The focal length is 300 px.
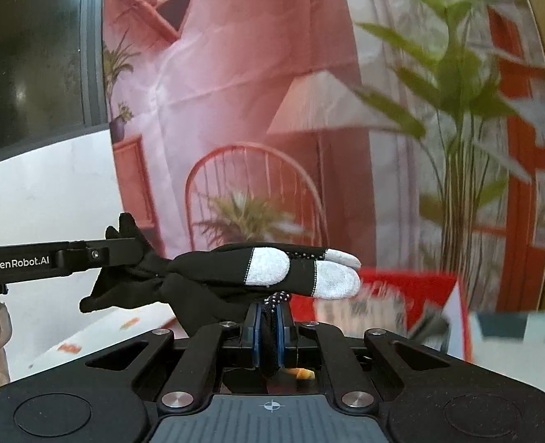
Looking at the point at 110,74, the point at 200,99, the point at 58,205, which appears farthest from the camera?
the point at 58,205

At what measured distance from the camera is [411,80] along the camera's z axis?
0.512 m

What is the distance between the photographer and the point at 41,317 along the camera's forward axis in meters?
1.020

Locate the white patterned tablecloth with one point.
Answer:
[529,345]

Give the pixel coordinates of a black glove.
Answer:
(217, 275)

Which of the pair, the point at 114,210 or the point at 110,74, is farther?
the point at 114,210

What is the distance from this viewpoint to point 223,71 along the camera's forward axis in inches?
27.60

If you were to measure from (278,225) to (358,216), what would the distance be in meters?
0.201

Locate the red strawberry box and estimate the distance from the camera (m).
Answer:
(406,283), 0.369 m

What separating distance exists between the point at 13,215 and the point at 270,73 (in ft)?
3.899

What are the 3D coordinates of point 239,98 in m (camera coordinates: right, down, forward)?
(-0.081, -0.301, 0.705)

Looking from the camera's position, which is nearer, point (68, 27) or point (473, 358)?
point (473, 358)

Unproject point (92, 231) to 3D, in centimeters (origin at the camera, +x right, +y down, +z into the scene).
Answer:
(-77.4, 3.7, 115.6)

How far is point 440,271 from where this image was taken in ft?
1.914

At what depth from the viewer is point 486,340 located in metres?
0.368

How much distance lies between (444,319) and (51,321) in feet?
4.727

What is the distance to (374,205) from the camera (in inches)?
24.72

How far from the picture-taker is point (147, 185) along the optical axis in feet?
3.106

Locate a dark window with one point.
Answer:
(28,53)

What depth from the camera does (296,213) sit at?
720 mm

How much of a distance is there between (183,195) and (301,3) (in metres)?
0.620
